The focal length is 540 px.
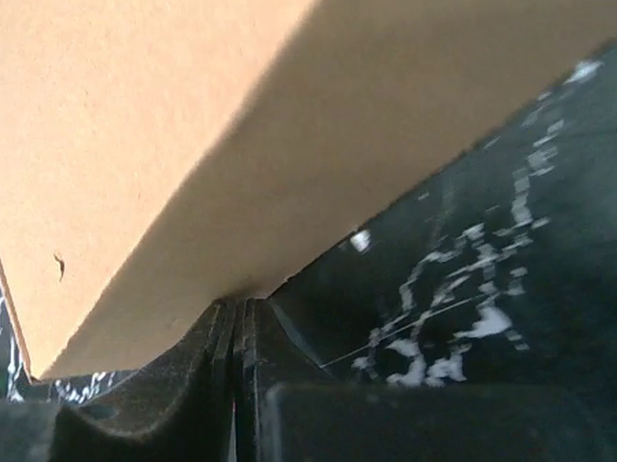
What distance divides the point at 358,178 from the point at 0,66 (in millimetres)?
106

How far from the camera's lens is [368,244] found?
5.35 inches

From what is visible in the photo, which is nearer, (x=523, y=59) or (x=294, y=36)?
(x=294, y=36)

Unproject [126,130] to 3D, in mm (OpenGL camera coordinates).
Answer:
(-35, 19, -101)

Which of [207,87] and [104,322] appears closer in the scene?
[207,87]

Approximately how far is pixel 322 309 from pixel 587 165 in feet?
0.244

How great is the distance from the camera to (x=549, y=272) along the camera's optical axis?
107 mm

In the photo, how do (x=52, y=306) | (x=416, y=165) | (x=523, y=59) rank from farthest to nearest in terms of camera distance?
(x=52, y=306), (x=416, y=165), (x=523, y=59)

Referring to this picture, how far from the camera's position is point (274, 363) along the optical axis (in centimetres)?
9.1

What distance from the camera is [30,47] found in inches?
5.03

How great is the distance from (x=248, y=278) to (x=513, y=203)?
6.7cm

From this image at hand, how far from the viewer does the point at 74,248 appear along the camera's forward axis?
123 mm

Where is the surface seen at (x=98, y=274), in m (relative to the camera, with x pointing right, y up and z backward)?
(-0.047, -0.010, -0.116)

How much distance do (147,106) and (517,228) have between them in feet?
0.247

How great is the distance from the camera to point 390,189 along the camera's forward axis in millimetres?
122

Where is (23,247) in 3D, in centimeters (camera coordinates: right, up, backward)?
(-8.1, -0.5, -14.8)

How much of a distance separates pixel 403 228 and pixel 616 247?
0.144 ft

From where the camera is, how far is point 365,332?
14.0 cm

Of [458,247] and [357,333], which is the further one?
[357,333]

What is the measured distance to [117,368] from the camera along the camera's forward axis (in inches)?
6.62

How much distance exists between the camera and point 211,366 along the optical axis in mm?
91

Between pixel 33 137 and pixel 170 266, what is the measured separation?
0.054 m

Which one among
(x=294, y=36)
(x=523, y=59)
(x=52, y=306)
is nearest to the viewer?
(x=294, y=36)
